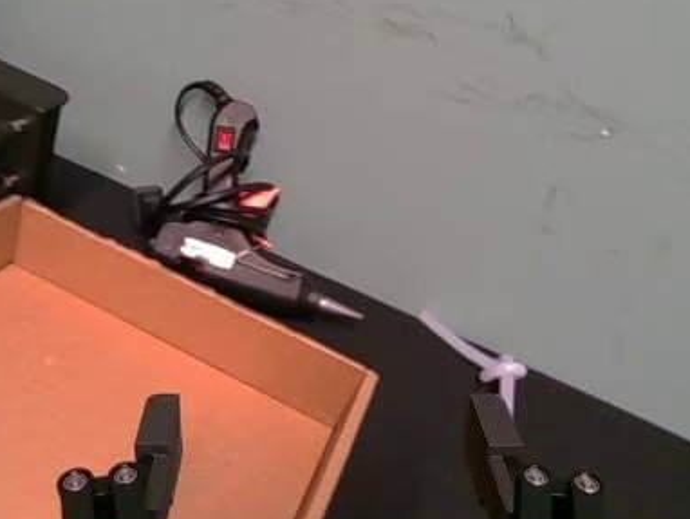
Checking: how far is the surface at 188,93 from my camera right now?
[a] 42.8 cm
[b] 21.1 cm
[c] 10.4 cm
a
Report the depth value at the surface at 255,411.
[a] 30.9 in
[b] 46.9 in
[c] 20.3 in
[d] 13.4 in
d
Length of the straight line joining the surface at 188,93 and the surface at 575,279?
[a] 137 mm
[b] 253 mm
b
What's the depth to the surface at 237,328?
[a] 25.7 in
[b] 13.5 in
b
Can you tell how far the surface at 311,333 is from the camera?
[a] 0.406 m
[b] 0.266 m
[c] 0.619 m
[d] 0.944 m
a
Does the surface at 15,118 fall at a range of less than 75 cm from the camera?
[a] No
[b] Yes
b
